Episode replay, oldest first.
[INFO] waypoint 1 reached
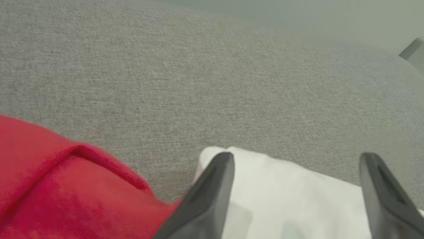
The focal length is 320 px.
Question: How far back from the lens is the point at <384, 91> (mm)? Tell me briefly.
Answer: The depth is 353 mm.

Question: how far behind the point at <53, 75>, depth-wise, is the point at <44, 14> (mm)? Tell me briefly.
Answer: The point at <44, 14> sits 35 mm further back.

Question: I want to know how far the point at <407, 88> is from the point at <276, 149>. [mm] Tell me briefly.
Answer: Just about 288 mm.

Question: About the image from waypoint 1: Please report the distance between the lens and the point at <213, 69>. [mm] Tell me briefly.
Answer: I'd say 259 mm.

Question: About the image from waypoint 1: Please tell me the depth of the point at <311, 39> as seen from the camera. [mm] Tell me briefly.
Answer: The depth is 383 mm.

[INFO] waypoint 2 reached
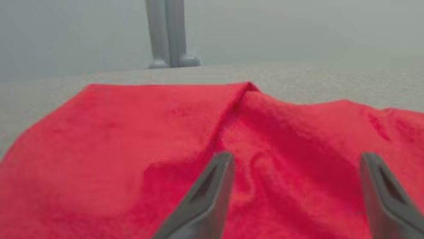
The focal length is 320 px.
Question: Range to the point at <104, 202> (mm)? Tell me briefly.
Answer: It's roughly 174 mm from the lens.

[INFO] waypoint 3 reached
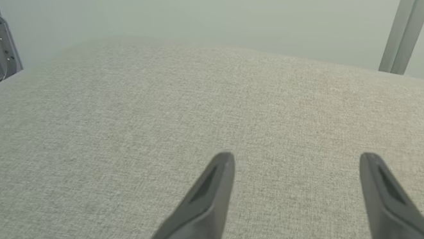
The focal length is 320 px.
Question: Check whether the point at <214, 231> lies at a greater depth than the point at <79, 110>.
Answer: Nope

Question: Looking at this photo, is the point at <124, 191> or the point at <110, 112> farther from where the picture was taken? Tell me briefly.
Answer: The point at <110, 112>, it's more distant.

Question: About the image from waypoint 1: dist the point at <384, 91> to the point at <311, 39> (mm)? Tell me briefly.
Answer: Straight line: 113 mm.

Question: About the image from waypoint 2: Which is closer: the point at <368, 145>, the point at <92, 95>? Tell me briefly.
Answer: The closer one is the point at <368, 145>.

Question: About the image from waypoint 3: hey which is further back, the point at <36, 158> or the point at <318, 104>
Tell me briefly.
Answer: The point at <318, 104> is farther.

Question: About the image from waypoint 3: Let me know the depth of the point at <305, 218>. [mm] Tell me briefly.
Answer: 200 mm or so.

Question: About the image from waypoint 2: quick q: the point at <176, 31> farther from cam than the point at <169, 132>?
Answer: Yep

